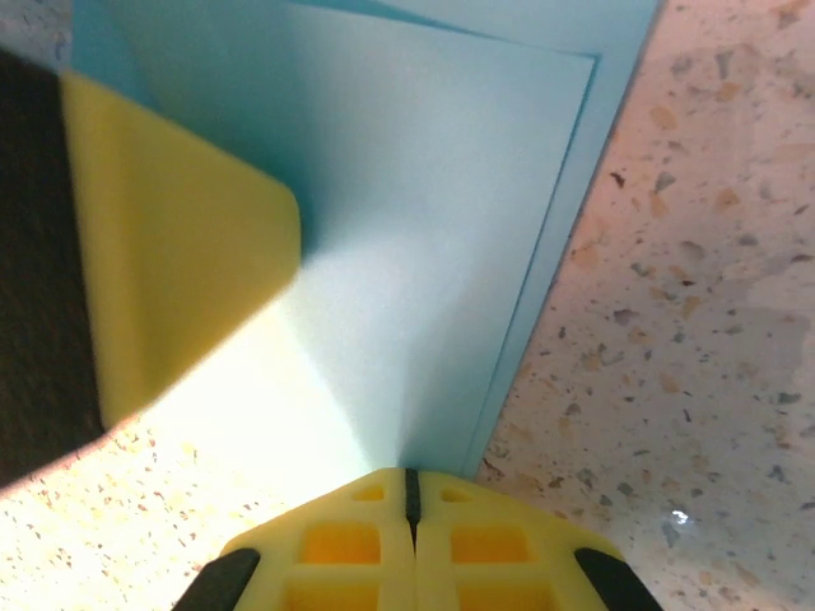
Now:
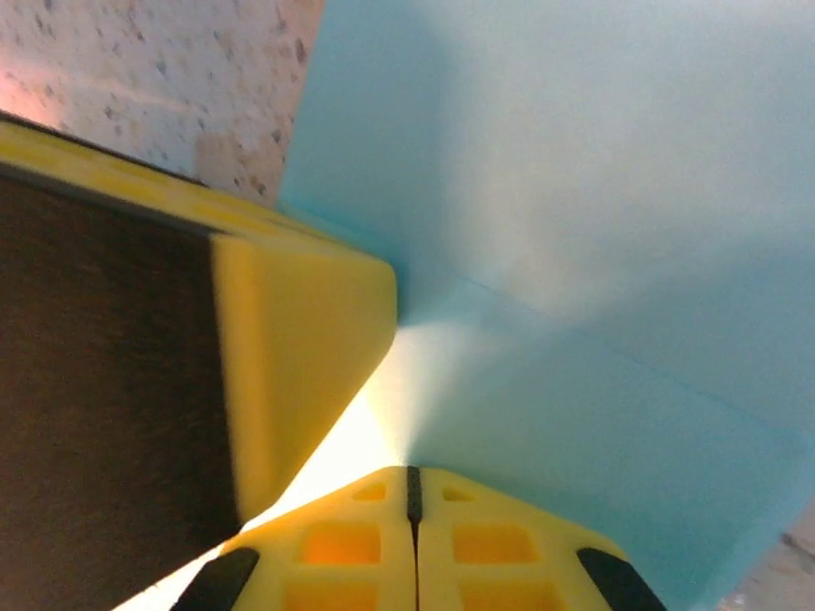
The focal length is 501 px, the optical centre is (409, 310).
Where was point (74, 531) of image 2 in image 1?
out of view
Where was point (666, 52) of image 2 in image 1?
out of view
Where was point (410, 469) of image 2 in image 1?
on the gripper
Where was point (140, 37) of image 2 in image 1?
out of view
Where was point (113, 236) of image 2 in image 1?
moved
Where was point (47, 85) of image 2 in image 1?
out of view
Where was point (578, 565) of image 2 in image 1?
on the gripper
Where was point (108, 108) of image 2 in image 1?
out of view
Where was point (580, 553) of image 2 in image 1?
on the gripper
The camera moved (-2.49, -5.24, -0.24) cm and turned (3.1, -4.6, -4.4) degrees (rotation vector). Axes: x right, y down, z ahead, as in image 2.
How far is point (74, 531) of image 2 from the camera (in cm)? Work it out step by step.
Same point in image 1: out of view, so can't triangulate
Depth by eye ≈ 4.7 cm
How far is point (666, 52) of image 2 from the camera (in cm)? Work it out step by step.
Same point in image 1: out of view, so can't triangulate
Depth by eye ≈ 6.2 cm
